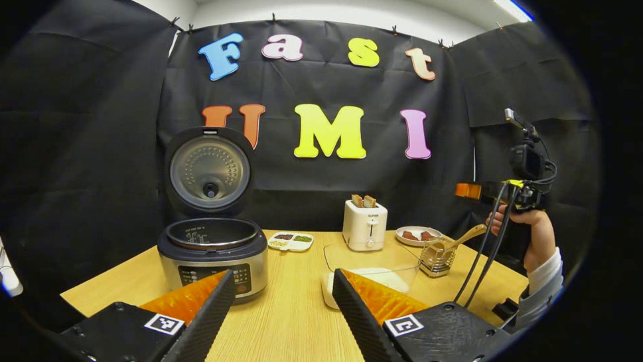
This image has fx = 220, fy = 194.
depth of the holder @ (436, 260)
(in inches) 18.5 inches
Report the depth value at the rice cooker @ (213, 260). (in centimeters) 29.6 centimeters
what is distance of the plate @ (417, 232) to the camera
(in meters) 0.844 meters
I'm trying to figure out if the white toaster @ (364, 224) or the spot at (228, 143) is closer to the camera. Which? the spot at (228, 143)
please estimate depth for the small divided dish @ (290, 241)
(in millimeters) 732 millimeters
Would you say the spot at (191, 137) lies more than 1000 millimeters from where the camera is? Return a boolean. false
